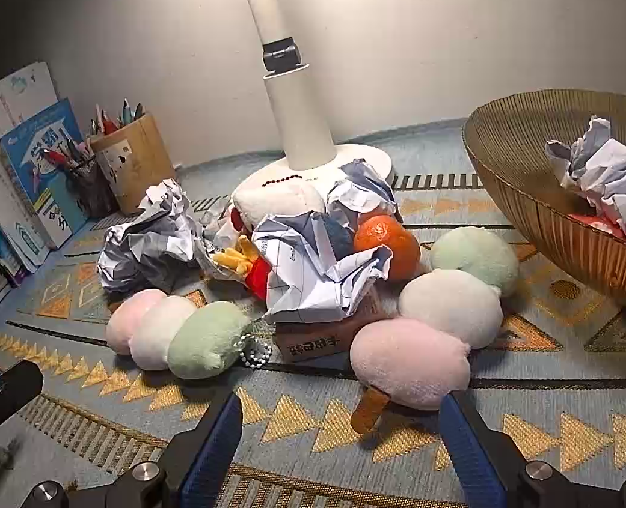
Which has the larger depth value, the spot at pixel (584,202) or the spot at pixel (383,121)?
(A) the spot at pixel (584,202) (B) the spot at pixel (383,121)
(B)
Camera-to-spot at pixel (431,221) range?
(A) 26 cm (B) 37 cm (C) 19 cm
(A)
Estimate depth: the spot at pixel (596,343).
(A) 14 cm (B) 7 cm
(A)
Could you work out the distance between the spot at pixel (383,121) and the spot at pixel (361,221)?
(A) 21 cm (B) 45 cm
(A)
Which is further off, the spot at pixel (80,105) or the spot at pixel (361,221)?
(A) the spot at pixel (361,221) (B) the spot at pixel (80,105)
(B)
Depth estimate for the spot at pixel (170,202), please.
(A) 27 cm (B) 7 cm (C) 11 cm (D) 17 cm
(A)
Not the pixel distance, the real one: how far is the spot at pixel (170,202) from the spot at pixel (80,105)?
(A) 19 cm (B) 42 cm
(B)
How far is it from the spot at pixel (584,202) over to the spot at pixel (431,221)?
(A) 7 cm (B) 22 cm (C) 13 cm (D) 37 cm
(C)
